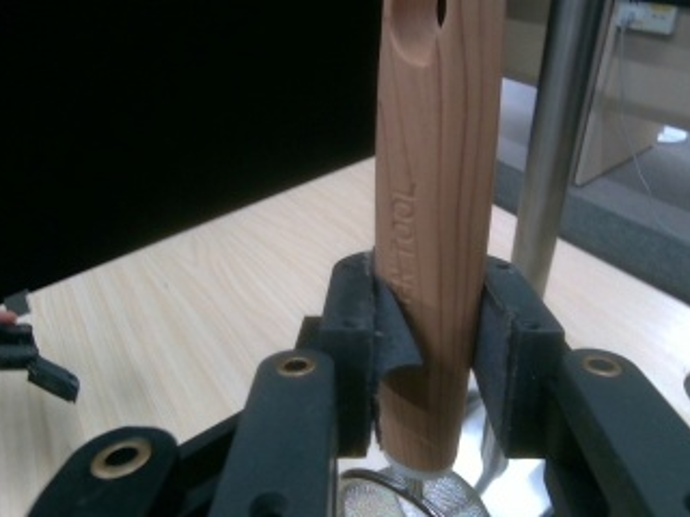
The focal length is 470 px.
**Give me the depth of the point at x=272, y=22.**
Approximately 0.925m.

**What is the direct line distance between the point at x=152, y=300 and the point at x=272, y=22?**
0.652m or so.

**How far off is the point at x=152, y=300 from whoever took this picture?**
0.523m.

